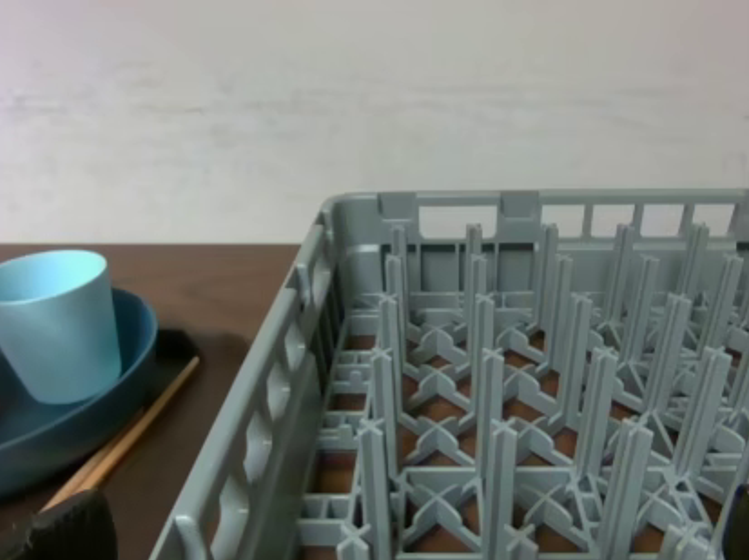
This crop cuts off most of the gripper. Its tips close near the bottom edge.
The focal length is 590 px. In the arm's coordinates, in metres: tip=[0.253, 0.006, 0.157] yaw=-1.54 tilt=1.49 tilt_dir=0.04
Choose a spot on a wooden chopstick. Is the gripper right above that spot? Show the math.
Wooden chopstick: at (98, 464)
Spot straight below the gripper: below the picture
Offset right in the picture ≈ -0.194 m
Offset up in the picture ≈ 0.184 m
Picture right, in the arm's axes = (cos(yaw), sin(yaw)) = (cos(-1.54), sin(-1.54)) = (0.031, -1.000)
Picture up, in the arm's axes = (-sin(yaw), cos(yaw)) = (1.000, 0.031)
Move = offset right · picture right + offset up · picture up = -0.194 · (0.031, -1.000) + 0.184 · (1.000, 0.031) = (0.178, 0.200) m
New position = tip + move = (0.253, 0.006) + (0.178, 0.200) = (0.431, 0.206) m
Distance to move = √(0.178² + 0.200²) = 0.268 m
Lined up (within 0.02 m)? 0.268 ≥ 0.02, so no
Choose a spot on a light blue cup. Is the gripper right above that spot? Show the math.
Light blue cup: at (58, 308)
Spot straight below the gripper: below the picture
Offset right in the picture ≈ -0.217 m
Offset up in the picture ≈ 0.230 m
Picture right, in the arm's axes = (cos(yaw), sin(yaw)) = (cos(-1.54), sin(-1.54)) = (0.031, -1.000)
Picture up, in the arm's axes = (-sin(yaw), cos(yaw)) = (1.000, 0.031)
Move = offset right · picture right + offset up · picture up = -0.217 · (0.031, -1.000) + 0.230 · (1.000, 0.031) = (0.223, 0.224) m
New position = tip + move = (0.253, 0.006) + (0.223, 0.224) = (0.476, 0.230) m
Distance to move = √(0.223² + 0.224²) = 0.316 m
Lined up (within 0.02 m)? 0.316 ≥ 0.02, so no
